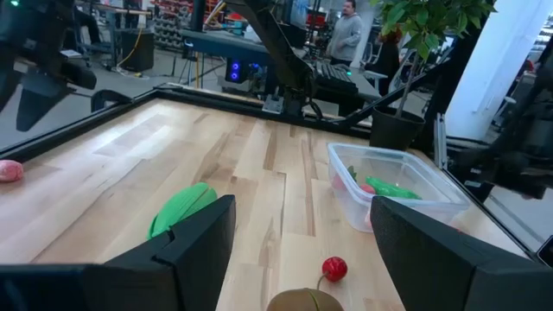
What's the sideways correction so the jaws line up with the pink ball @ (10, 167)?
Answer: 333 mm left.
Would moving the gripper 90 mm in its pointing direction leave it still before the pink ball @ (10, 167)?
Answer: Yes.
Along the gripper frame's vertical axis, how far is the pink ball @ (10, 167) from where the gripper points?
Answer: 68 mm down.
